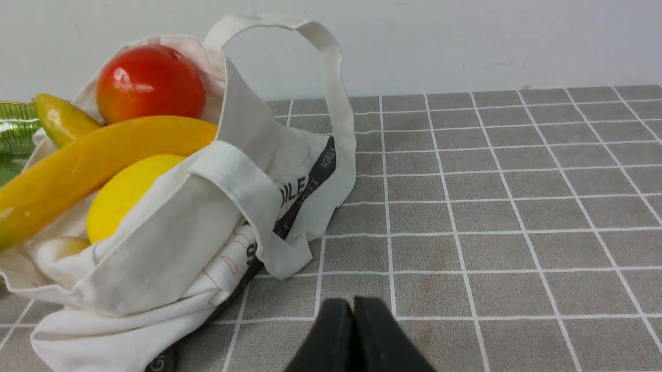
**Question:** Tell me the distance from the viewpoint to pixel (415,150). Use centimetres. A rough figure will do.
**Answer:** 43 centimetres from the camera.

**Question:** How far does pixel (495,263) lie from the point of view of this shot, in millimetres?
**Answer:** I'd estimate 322 millimetres.

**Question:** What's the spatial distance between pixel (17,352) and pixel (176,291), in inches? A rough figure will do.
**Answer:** About 4 inches, straight-line.

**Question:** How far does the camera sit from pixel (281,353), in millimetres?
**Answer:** Around 91 millimetres.

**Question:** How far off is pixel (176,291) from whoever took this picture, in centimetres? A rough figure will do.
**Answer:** 24 centimetres.

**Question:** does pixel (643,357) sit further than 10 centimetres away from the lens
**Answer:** yes

